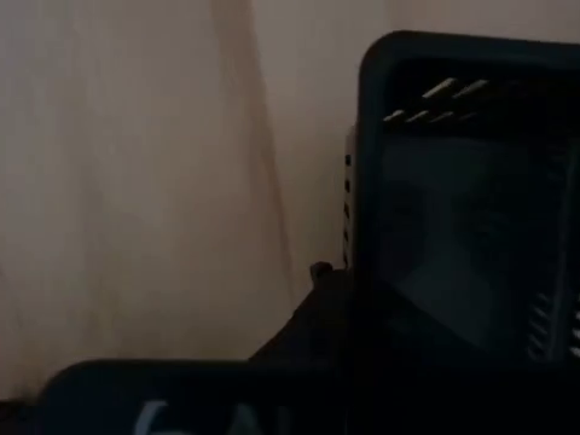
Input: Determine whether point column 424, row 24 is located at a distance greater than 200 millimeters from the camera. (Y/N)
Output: N
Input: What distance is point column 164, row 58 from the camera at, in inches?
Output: 4.5 inches
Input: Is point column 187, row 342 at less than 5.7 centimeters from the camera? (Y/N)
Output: N
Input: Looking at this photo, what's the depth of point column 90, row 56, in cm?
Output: 11.5 centimeters
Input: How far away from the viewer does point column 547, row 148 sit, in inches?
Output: 5.1 inches
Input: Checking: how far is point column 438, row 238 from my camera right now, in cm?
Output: 13.5 centimeters
